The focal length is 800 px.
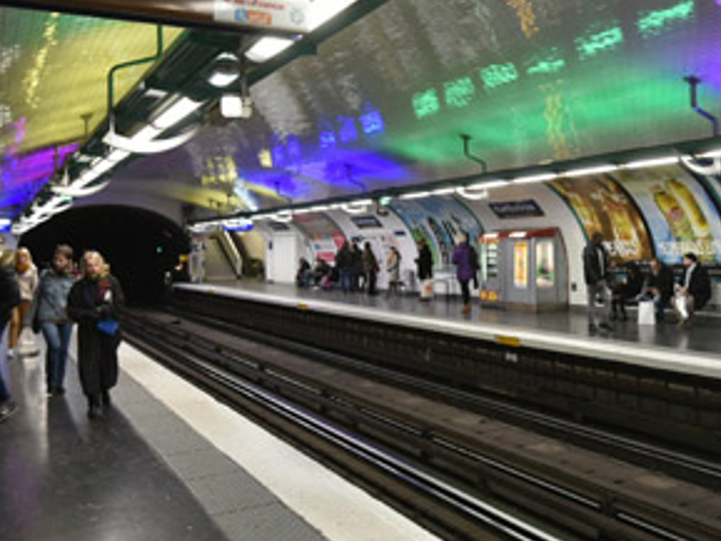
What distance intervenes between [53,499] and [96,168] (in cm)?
1040

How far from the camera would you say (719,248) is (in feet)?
43.2

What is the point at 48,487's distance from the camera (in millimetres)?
5839

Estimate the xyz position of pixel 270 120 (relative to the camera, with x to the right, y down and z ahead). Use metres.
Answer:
(-1.60, -2.84, 15.26)

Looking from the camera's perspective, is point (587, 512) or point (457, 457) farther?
point (457, 457)

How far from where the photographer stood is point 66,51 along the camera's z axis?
9.12 m

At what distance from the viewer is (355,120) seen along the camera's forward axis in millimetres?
14191

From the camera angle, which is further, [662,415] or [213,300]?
[213,300]

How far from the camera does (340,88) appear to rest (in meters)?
12.4

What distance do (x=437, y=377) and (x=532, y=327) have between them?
2323mm

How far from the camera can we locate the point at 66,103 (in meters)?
12.4

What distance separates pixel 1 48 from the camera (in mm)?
8372

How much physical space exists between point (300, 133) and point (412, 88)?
4625 millimetres

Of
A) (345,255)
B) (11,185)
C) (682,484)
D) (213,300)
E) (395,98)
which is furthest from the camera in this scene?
(213,300)

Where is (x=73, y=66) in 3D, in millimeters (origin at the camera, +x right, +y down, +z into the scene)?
(-3332, -2466, 10021)

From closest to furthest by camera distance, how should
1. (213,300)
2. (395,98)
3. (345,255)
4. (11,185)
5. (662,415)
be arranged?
(662,415)
(395,98)
(11,185)
(345,255)
(213,300)

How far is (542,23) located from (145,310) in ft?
107

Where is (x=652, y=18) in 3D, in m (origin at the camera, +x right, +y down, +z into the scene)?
(3.00, -2.60, 7.70)

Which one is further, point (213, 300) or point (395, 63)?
point (213, 300)

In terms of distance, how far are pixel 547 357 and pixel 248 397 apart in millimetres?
4933

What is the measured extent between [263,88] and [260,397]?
4894mm

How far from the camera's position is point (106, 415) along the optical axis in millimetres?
8321

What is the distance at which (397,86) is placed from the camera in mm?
11769
